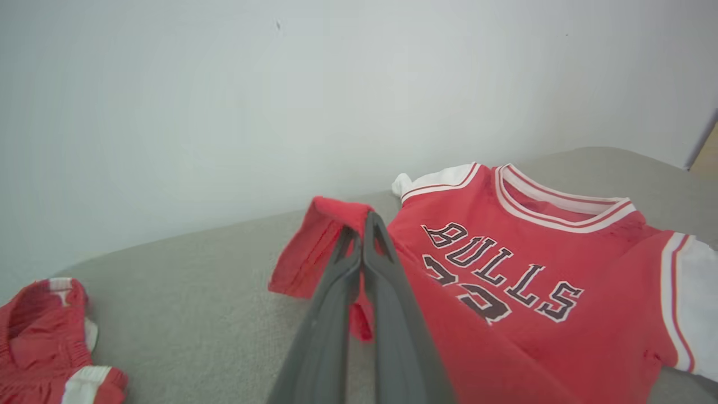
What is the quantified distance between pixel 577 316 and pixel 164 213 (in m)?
0.609

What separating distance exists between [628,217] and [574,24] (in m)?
0.526

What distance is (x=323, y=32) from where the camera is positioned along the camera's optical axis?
43.5cm

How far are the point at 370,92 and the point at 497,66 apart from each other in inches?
11.26

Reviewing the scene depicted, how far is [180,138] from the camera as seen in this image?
1.445 feet

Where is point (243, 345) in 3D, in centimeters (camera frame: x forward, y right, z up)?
(22.4, -10.0, -11.0)

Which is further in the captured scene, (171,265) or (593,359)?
(171,265)

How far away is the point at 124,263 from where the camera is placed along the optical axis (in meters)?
0.334

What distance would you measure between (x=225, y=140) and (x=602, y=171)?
663mm

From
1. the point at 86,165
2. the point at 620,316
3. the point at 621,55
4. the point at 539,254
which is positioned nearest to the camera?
the point at 620,316

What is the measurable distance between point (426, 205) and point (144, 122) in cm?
45.3

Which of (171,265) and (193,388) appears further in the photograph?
(171,265)

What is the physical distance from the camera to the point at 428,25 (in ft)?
1.573

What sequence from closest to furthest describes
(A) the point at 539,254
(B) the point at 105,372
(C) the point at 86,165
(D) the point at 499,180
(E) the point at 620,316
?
(B) the point at 105,372 → (E) the point at 620,316 → (A) the point at 539,254 → (D) the point at 499,180 → (C) the point at 86,165

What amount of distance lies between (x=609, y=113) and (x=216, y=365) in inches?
40.39

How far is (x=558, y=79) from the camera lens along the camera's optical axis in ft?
2.032

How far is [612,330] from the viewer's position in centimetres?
19.8

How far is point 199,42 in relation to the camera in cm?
39.0

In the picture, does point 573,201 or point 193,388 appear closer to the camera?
point 193,388

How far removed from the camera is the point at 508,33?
20.94 inches

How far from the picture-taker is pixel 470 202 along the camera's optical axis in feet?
1.187

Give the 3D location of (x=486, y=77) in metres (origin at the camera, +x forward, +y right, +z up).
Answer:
(0.562, 0.259, 0.290)

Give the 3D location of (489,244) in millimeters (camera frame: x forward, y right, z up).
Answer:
(300, 141, -33)
